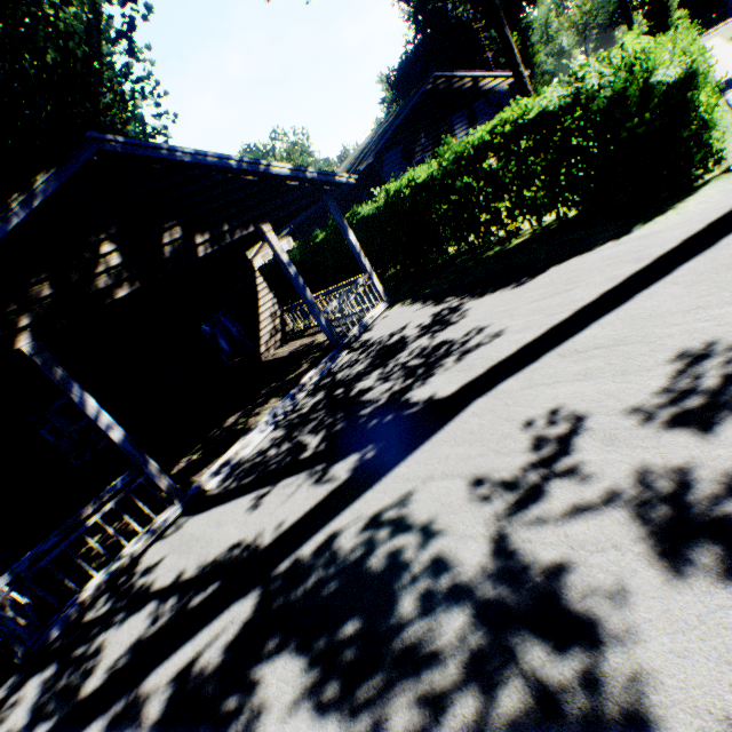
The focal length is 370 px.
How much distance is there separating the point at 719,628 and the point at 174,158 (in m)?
8.89

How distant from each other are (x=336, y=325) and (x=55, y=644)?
9.46 meters

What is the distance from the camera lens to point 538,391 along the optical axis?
4.42m

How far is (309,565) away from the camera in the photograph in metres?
3.96

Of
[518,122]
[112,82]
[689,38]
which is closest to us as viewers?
[518,122]

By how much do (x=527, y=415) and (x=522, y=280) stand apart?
4.36 metres

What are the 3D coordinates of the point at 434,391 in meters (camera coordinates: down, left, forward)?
(0.40, -1.05, 5.66)

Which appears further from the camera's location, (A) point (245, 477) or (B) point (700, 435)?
(A) point (245, 477)

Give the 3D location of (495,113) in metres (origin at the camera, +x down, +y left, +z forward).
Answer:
(-14.85, -7.64, 21.55)

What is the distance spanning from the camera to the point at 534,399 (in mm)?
4336

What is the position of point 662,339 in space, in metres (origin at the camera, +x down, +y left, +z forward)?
(-0.30, -3.32, 4.09)

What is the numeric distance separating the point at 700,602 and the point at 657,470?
1007mm

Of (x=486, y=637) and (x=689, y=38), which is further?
(x=689, y=38)

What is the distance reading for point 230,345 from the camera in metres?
18.3

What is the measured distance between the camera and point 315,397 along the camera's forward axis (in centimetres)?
803

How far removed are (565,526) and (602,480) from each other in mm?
529

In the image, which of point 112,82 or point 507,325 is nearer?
point 507,325

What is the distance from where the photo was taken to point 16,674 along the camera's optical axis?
5.04 meters

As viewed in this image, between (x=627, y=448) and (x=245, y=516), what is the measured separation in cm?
489

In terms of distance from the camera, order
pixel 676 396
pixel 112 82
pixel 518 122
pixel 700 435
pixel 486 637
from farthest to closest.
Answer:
pixel 112 82 → pixel 518 122 → pixel 676 396 → pixel 700 435 → pixel 486 637

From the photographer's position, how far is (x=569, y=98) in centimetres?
725

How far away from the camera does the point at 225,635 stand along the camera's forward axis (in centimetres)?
374

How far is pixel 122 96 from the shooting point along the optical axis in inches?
544
